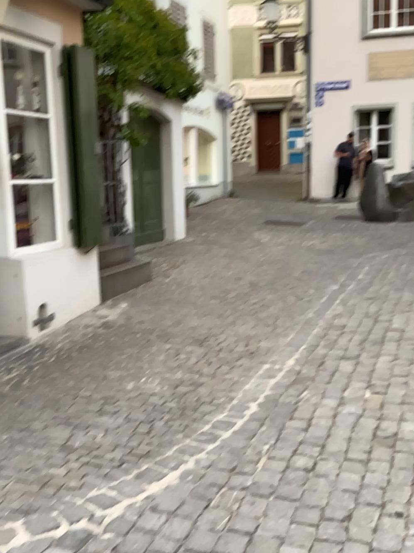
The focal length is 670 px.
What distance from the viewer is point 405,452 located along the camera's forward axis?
3.27m

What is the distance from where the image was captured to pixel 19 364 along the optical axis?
4.68 m

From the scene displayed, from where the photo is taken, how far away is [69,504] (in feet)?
9.21

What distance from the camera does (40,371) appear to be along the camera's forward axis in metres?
4.56

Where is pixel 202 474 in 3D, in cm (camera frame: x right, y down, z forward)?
(-2, 92, 308)

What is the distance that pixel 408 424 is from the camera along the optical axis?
3631 mm

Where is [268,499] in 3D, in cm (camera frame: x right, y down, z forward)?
(26, 96, 284)

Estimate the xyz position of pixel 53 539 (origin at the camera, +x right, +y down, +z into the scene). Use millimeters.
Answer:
(-594, 1017, 2551)

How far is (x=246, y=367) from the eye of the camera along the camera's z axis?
4.69 meters

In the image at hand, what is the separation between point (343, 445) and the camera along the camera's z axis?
3365mm

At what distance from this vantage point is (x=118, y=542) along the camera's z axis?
2529 mm

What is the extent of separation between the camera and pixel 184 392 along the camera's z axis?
13.7 ft
